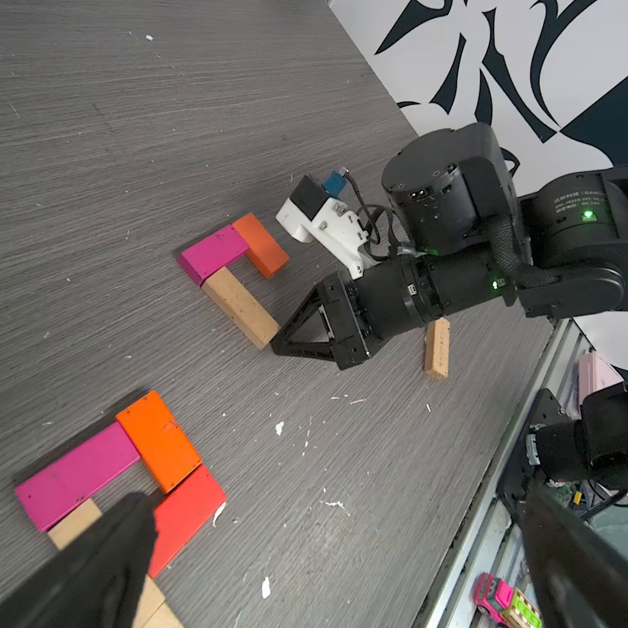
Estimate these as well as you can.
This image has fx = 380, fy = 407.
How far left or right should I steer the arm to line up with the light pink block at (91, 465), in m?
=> left: 0.149 m
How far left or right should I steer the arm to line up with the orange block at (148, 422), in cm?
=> left: 12.5 cm
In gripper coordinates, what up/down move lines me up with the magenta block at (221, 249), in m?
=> down: 0.034 m
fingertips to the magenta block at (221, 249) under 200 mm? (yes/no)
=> no
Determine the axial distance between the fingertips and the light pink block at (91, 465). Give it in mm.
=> 108 mm
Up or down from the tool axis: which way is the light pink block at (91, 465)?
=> down
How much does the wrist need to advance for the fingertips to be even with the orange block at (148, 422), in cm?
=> 13.9 cm
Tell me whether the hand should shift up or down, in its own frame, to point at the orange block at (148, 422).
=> down
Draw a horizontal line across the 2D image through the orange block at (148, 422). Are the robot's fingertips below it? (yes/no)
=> yes
